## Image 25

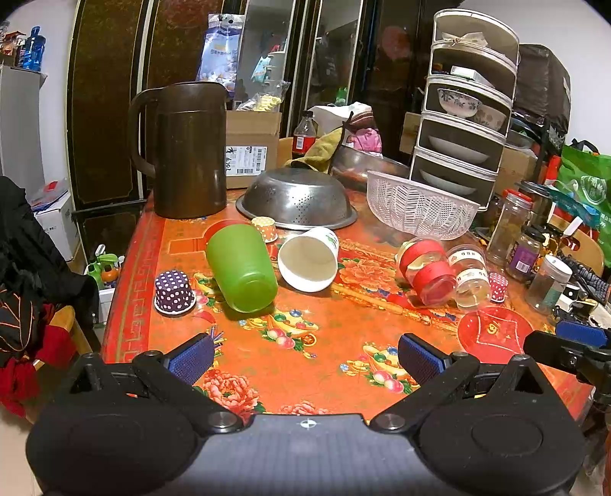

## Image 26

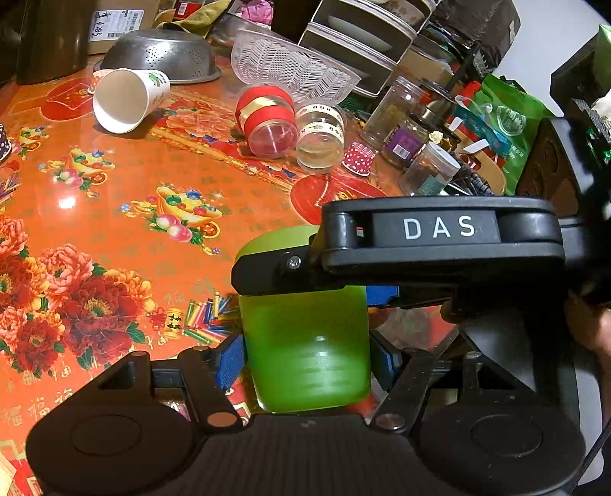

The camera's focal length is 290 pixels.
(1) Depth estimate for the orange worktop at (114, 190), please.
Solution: 0.18m
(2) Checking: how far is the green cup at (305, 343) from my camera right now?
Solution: 0.12m
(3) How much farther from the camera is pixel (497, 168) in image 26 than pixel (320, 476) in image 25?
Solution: 0.68m
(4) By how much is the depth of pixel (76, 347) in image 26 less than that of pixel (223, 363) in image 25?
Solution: 0.13m
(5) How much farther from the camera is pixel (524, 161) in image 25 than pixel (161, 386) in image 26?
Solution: 0.64m
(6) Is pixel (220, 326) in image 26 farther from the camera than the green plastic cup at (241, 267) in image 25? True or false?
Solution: false
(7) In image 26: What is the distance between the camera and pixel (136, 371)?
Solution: 0.08m
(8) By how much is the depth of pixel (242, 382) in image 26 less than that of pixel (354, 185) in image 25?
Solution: 0.59m
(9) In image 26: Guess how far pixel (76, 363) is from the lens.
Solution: 0.11m
